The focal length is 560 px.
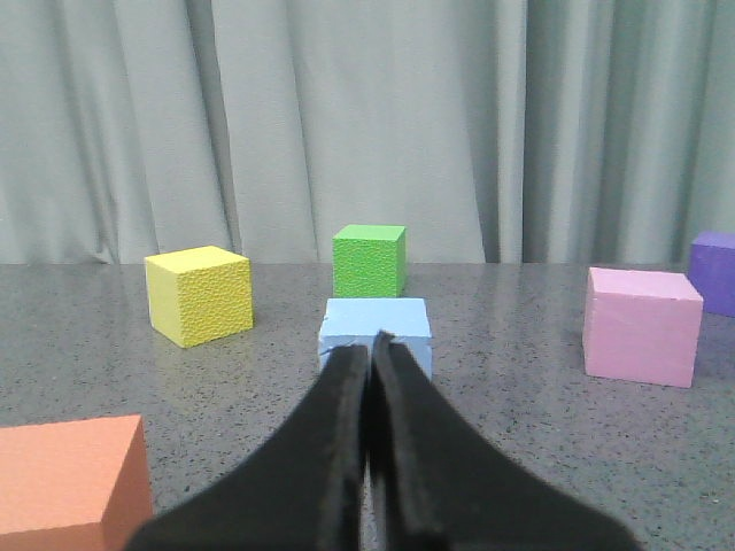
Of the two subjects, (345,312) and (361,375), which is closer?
(361,375)

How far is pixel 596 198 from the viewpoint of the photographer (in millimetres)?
670

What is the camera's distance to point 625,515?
9.79 inches

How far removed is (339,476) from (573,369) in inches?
13.88

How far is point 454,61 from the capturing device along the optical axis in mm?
600

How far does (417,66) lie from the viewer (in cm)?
60.7

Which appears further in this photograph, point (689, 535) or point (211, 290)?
point (211, 290)

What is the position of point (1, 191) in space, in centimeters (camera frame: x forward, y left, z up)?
(64.4, 41.6, 6.7)

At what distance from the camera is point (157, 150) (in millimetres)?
623

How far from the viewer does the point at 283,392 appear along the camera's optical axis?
36.0cm

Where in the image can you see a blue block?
[373,330]

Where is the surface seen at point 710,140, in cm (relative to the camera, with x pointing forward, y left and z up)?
(64.5, -38.8, 12.4)

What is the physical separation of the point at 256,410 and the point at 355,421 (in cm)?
26.7

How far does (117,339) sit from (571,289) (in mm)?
413

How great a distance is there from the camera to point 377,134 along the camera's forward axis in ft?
2.070

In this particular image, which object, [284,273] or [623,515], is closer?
[623,515]

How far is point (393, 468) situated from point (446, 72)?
1.879ft

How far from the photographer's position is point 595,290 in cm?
36.7
